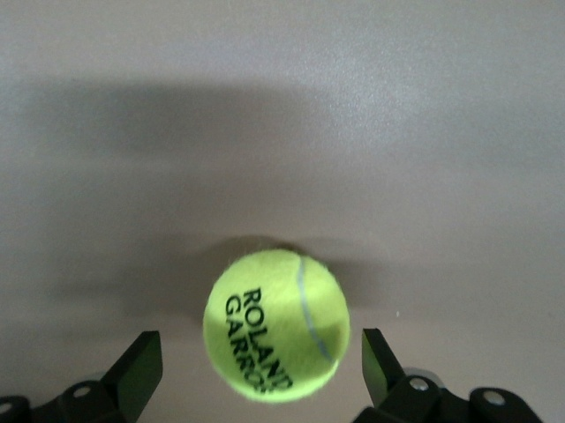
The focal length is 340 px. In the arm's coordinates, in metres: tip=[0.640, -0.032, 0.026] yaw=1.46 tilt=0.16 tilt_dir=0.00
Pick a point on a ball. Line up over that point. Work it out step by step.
Ball: at (275, 323)
Where the gripper would land: (262, 337)
Error right in the picture ≈ 0.006 m
Error up in the picture ≈ 0.025 m
Picture right, in the arm's axes = (cos(yaw), sin(yaw)) = (cos(1.46), sin(1.46)) = (0.111, 0.994)
Picture up, in the arm's axes = (-sin(yaw), cos(yaw)) = (-0.994, 0.111)
Move = error right * picture right + error up * picture up = 0.006 * (0.111, 0.994) + 0.025 * (-0.994, 0.111) = (-0.024, 0.009) m
Goal = tip + move = (0.640, -0.032) + (-0.024, 0.009) = (0.616, -0.023) m
Length of the move = sqrt((-0.024)^2 + 0.009^2) = 0.026 m
Already lined up (within 0.02 m)? 0.026 >= 0.02, so no
